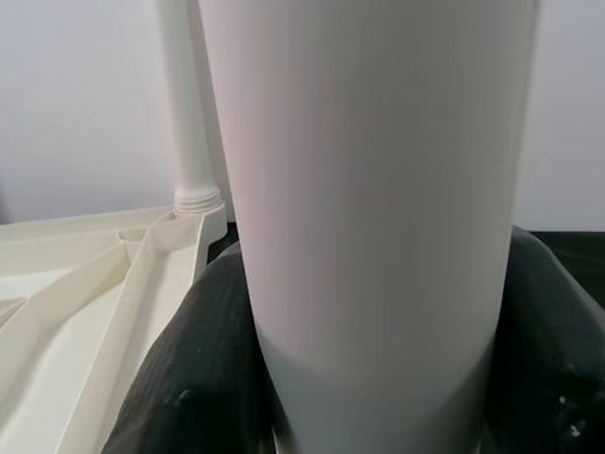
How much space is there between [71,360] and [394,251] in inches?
13.87

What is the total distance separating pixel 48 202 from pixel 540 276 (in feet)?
1.96

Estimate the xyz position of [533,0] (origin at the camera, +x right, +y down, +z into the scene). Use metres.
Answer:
(0.029, -0.028, 0.058)

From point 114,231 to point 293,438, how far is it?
468 millimetres

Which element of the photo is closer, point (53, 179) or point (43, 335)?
point (43, 335)

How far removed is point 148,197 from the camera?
546 millimetres

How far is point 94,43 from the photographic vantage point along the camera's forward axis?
0.49 meters

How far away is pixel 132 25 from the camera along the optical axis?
1.587ft

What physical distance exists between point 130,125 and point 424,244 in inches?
20.50

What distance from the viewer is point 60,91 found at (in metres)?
0.52

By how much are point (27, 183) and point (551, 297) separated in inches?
24.07

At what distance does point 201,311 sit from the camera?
65mm

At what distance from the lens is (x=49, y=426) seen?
28.8cm

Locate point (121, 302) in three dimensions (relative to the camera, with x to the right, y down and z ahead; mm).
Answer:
(-139, 57, 381)

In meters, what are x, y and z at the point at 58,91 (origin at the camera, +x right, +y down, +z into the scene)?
(-0.261, -0.145, 0.520)

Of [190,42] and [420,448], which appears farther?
[190,42]

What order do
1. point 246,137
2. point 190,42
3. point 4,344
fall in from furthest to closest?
point 190,42, point 4,344, point 246,137

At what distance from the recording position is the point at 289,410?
6.8 cm

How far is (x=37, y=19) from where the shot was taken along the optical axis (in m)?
0.49

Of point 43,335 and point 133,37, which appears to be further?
point 133,37

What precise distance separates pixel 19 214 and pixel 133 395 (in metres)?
0.60

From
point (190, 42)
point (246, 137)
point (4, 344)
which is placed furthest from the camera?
point (190, 42)

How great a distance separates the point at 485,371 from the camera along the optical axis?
0.217 feet
